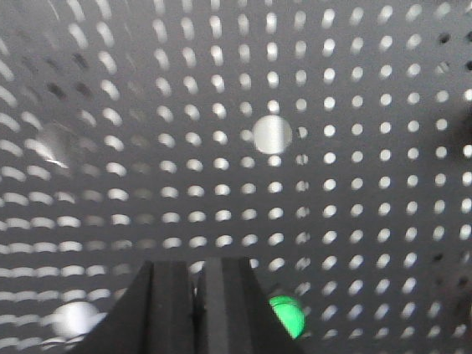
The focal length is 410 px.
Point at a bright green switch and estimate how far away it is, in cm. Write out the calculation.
Pixel: (286, 307)
Edges: (278, 295), (302, 331)
Span in pixels = sqrt((302 - 278)**2 + (331 - 295)**2) = 43 px
True span ~ 2.6 cm
Depth = focal length * true span / span in pixels = 410 * 2.6 / 43 = 24.8 cm
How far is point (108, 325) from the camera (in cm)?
8.0
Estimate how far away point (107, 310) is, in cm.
25.7
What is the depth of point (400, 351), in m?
0.258
